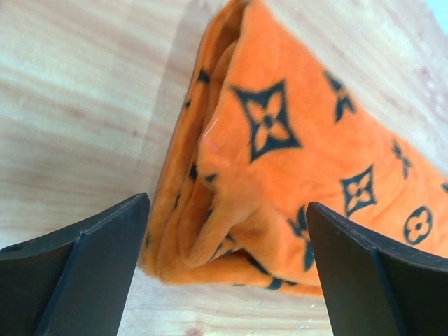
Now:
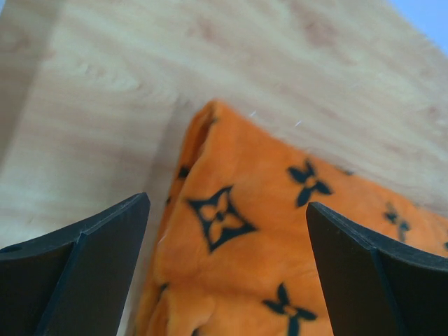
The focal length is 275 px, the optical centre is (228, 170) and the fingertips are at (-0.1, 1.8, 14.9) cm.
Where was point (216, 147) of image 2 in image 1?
[257, 34]
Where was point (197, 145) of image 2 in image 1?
[218, 48]
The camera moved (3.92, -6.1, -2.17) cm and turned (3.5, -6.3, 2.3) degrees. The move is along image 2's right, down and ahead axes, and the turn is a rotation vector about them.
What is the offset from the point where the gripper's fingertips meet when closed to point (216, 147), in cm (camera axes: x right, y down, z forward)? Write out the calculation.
In image 1: (257, 34)
Lens distortion: small
With the camera's turn undone = (257, 34) rotated by (-3.5, 6.3, -2.3) degrees = (282, 51)
Parallax in y = 51 - 147 = -96 px
Pixels from centre = 51 - 170 = -119 px
Depth = (focal length * move down - pixels from centre * move ahead) / parallax = (275 * (-6.1) - (-119) * (-2.17)) / (-96) = (-1677.5 - 258.23) / (-96) = -1935.73 / (-96) = 20.2 cm
Right of the camera = (x - centre x) * depth / focal length = (216 - 228) * 20.2 / 275 = -0.9 cm
Down from the camera = (y - centre y) * depth / focal length = (147 - 170) * 20.2 / 275 = -1.7 cm
Offset = (right, down, depth) - fingertips = (-0.9, -1.7, 20.2) - (-0.1, 1.8, 14.9) = (-0.8, -3.5, 5.3) cm
Between the fingers? no
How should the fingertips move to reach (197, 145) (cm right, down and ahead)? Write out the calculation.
In image 1: (218, 48)
Lens distortion: small
With the camera's turn undone = (218, 48) rotated by (-3.5, 6.3, -2.3) degrees = (244, 67)
Parallax in y = 67 - 145 = -78 px
Pixels from centre = 67 - 170 = -103 px
Depth = (focal length * move down - pixels from centre * move ahead) / parallax = (275 * (-6.1) - (-103) * (-2.17)) / (-78) = (-1677.5 - 223.51) / (-78) = -1901.01 / (-78) = 24.4 cm
Right of the camera = (x - centre x) * depth / focal length = (197 - 228) * 24.4 / 275 = -2.8 cm
Down from the camera = (y - centre y) * depth / focal length = (145 - 170) * 24.4 / 275 = -2.2 cm
Offset = (right, down, depth) - fingertips = (-2.8, -2.2, 24.4) - (-0.1, 1.8, 14.9) = (-2.7, -4.0, 9.5) cm
Between the fingers? no
